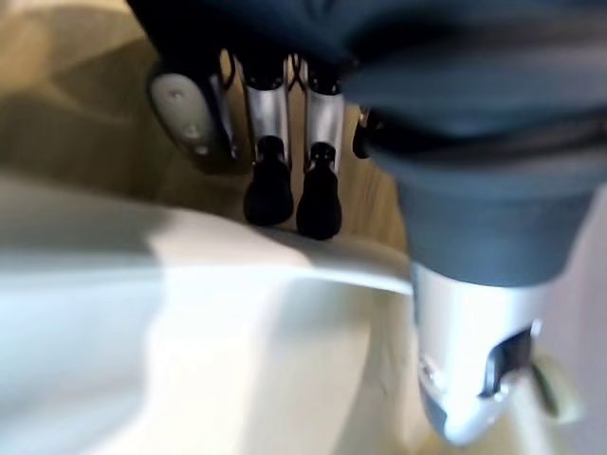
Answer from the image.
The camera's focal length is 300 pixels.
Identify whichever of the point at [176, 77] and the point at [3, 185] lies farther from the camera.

point at [3, 185]

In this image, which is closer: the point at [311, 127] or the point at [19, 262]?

point at [19, 262]

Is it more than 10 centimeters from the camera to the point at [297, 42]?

No

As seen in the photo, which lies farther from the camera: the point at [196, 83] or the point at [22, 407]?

point at [22, 407]

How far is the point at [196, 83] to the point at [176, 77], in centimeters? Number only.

0.6

